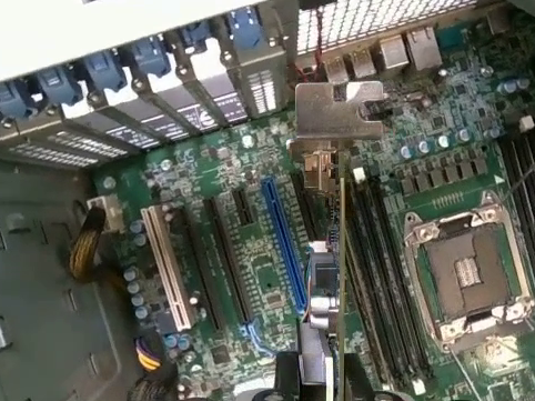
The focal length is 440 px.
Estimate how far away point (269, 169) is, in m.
0.30
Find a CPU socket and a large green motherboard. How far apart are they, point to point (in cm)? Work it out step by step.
CPU socket: pixel (465, 264), depth ≈ 30.1 cm
Large green motherboard: pixel (440, 159), depth ≈ 29.8 cm
Gap in the image plane ≈ 7.5 cm
Depth gap = 30.1 - 29.8 = 0.3 cm
Total distance = √(gap in the image plane² + depth gap²) = √(7.5² + 0.3²) = 7.5 cm
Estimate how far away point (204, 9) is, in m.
0.15
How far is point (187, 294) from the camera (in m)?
0.30
